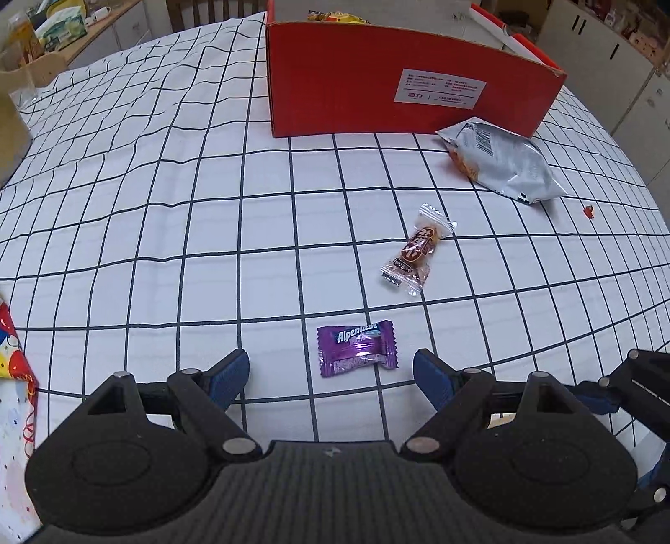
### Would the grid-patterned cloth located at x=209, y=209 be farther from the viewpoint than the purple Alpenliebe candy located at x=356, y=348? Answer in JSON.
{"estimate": true}

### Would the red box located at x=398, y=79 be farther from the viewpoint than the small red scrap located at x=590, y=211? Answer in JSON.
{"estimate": false}

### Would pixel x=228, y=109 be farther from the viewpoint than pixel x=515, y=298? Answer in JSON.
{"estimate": true}

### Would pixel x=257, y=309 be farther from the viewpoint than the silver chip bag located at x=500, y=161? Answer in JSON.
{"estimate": false}

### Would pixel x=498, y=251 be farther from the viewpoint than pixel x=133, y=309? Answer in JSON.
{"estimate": true}

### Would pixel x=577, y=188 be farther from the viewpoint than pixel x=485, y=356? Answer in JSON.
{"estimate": true}

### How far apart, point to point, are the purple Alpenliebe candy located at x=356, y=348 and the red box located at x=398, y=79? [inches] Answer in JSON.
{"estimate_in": 7.9}

